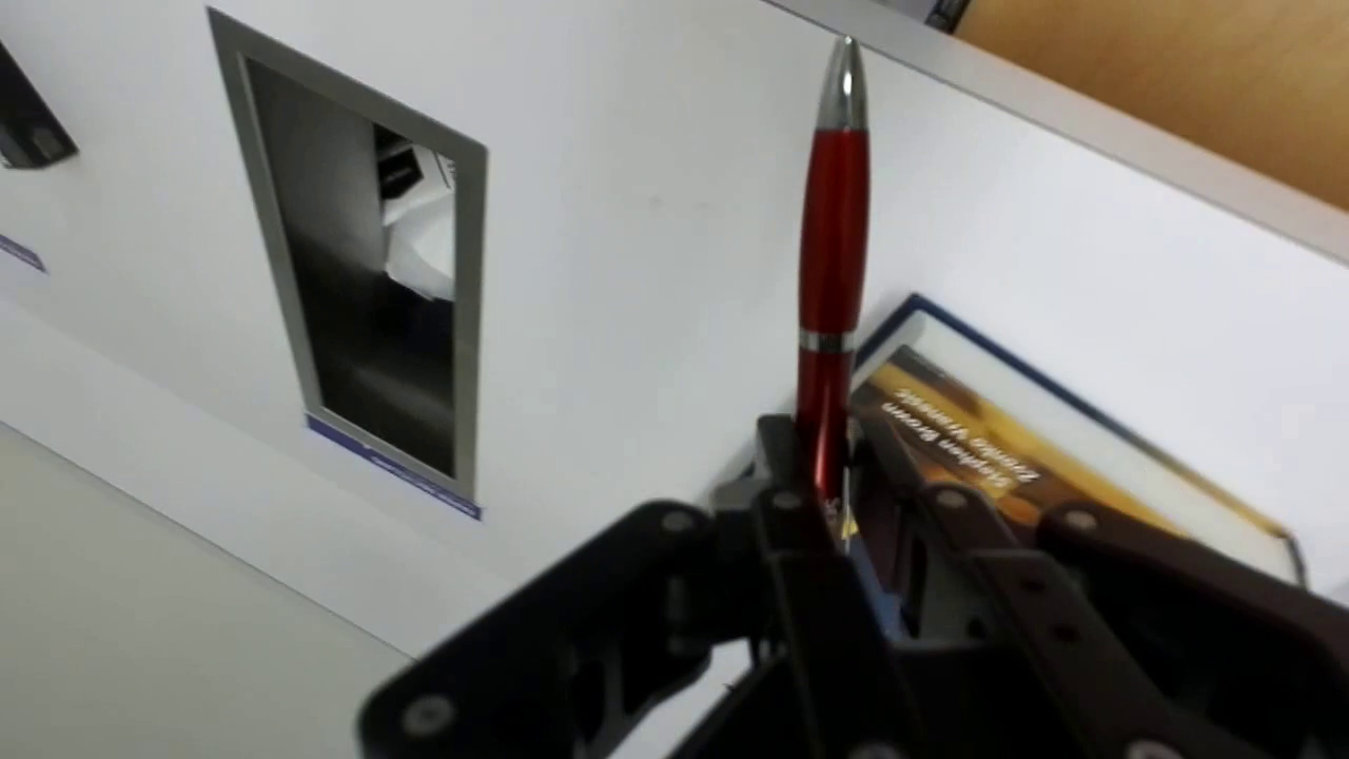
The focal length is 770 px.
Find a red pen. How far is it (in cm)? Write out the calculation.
Location: (836, 212)
Opposite edges: (800, 274), (863, 279)
Apparent size = sqrt((863 - 800)**2 + (279 - 274)**2) = 63 px
Real size ~ 1.2 cm
Distance from the camera = focal length * real size / apparent size = 770 * 1.2 / 63 = 14.7 cm
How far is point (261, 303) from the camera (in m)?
0.565
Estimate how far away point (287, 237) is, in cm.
50.4
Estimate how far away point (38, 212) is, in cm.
61.3
